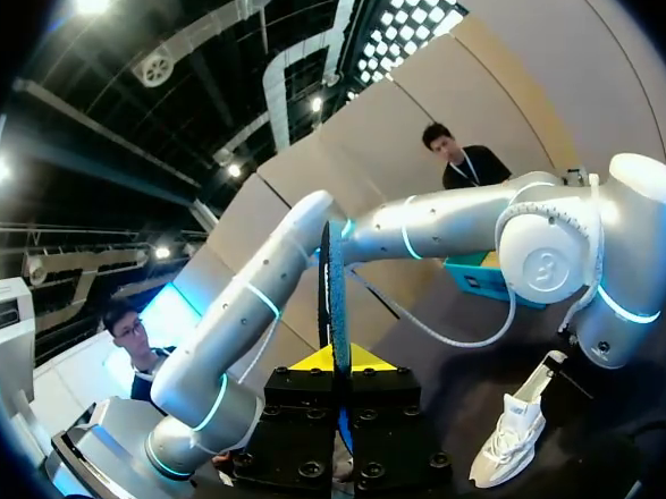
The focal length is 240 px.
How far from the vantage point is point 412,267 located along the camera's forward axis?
1.908m

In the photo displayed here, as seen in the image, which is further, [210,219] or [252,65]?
[210,219]

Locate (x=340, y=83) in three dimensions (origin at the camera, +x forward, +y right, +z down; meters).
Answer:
(5.063, 0.151, -4.274)

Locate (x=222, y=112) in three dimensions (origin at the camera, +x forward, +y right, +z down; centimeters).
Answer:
(420.8, -243.0, -299.4)

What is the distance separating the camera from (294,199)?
1676mm

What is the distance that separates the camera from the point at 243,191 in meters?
1.656

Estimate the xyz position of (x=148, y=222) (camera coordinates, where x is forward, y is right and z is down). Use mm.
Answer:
(4742, -4738, -721)

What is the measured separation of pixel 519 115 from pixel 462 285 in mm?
1974

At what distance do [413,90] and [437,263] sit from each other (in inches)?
62.06

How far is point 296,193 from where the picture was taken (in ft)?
5.528

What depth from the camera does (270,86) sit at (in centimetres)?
428.4

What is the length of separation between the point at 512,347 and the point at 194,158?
638.5cm

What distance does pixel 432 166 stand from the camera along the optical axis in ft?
5.963

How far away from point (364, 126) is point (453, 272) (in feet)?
5.003

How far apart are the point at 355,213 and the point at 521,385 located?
161.0 centimetres

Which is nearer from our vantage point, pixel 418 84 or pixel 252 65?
pixel 418 84

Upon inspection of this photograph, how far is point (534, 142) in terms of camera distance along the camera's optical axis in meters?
1.478

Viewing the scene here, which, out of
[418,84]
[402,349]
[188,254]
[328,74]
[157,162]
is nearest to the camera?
[402,349]

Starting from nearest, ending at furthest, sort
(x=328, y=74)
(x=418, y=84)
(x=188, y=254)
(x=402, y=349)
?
1. (x=402, y=349)
2. (x=418, y=84)
3. (x=328, y=74)
4. (x=188, y=254)

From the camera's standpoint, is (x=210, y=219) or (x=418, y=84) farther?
(x=210, y=219)

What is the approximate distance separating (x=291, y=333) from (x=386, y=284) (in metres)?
0.936

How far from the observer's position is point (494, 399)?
0.363 metres

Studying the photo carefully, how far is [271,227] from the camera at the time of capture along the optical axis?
1.708 m
